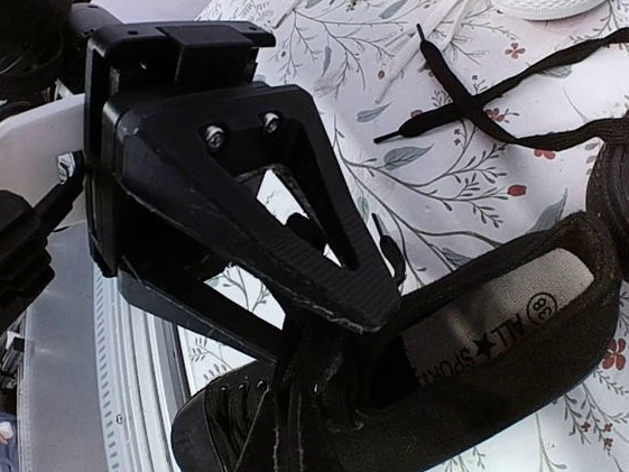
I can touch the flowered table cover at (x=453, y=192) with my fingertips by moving 9 centimeters right, 2 centimeters up and 11 centimeters forward.
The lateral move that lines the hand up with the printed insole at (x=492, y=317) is 8 centimeters right.
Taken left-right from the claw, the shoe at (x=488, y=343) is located 8 centimeters right.
